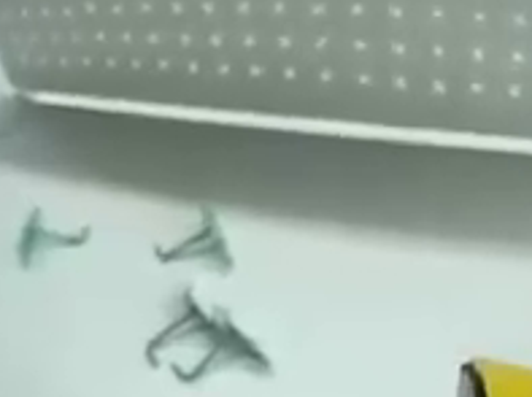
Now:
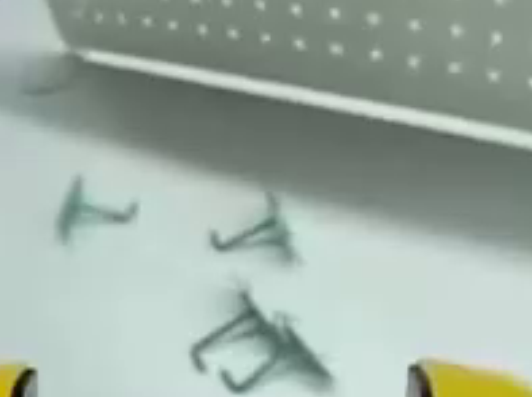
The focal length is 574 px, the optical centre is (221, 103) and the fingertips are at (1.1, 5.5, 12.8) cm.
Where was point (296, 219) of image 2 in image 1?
[230, 227]
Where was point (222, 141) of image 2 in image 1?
[168, 167]
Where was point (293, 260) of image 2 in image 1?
[228, 264]
